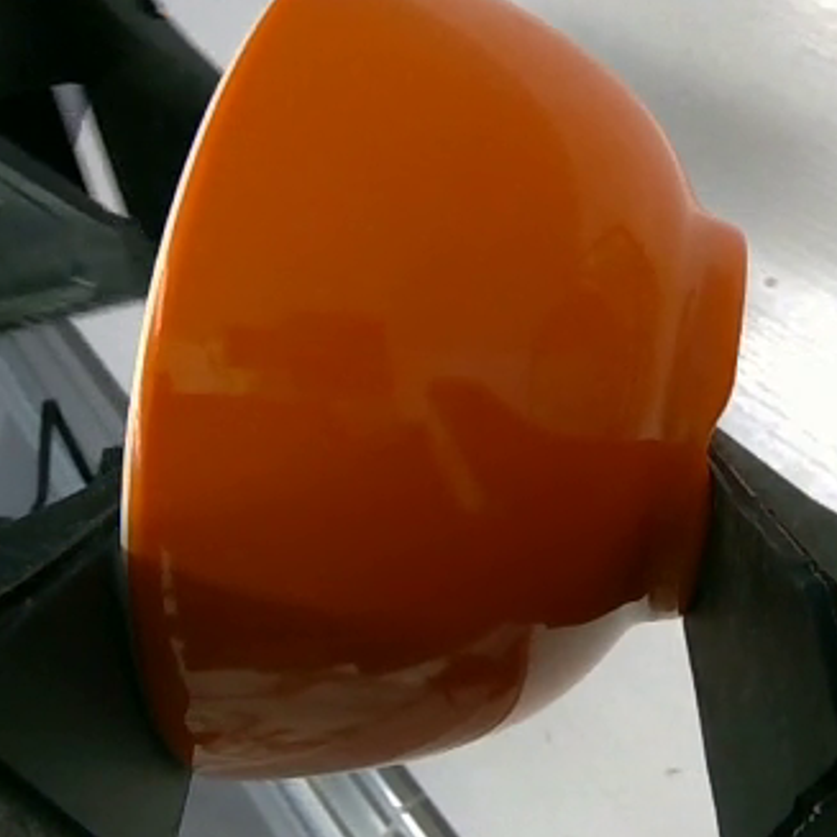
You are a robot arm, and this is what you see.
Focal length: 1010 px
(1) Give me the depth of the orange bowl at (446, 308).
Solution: ~9.9 cm
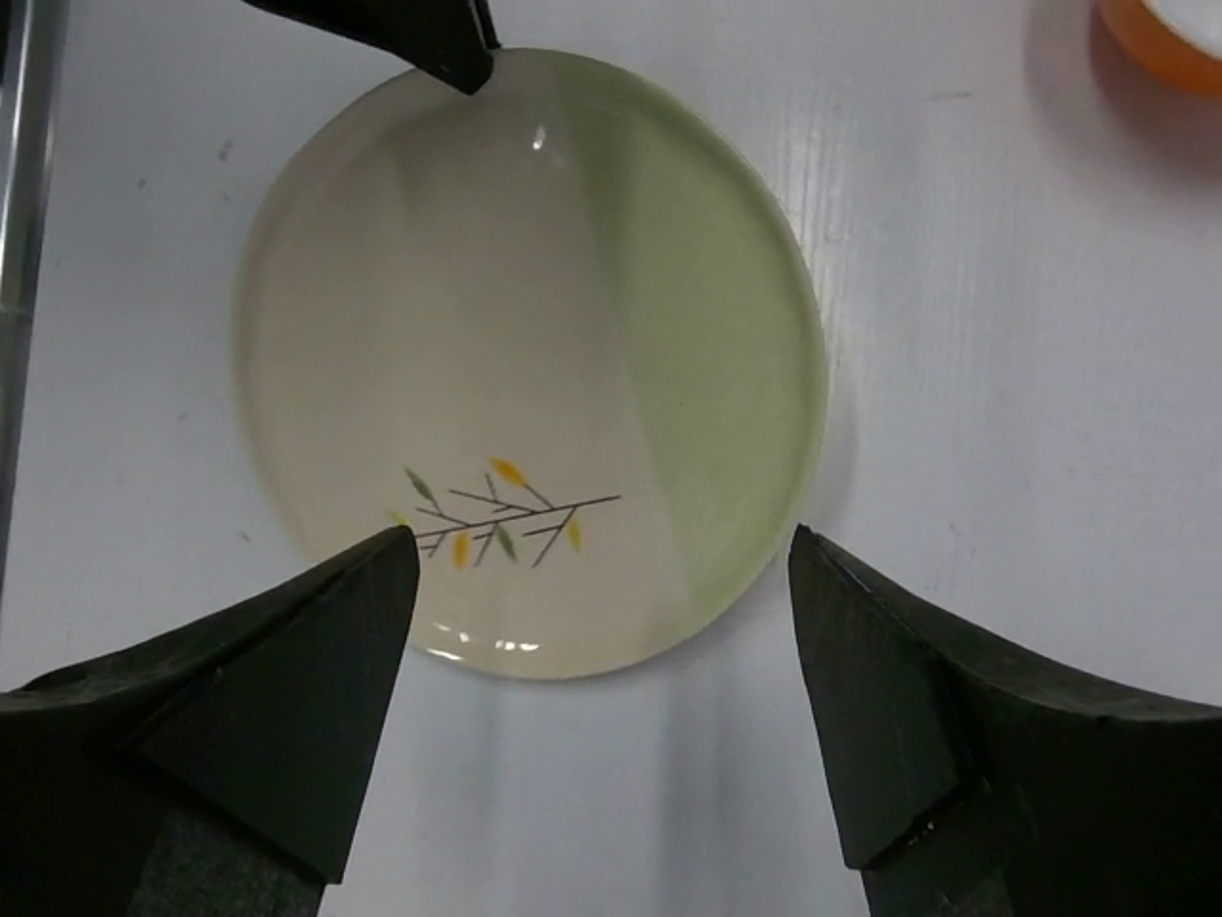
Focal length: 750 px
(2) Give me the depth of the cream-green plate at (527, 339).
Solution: ~27.4 cm
